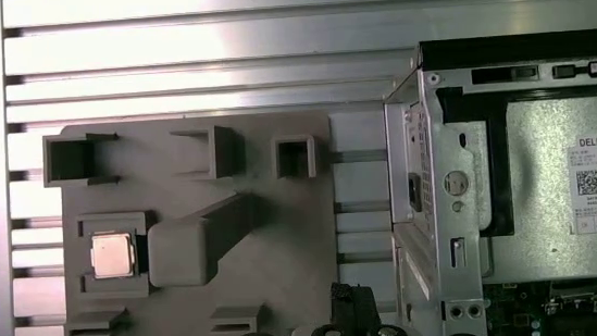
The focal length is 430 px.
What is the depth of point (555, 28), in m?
0.339
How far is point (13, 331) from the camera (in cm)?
35.0
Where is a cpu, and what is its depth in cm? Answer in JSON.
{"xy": [112, 254], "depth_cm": 32.7}
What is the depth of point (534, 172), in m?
0.180
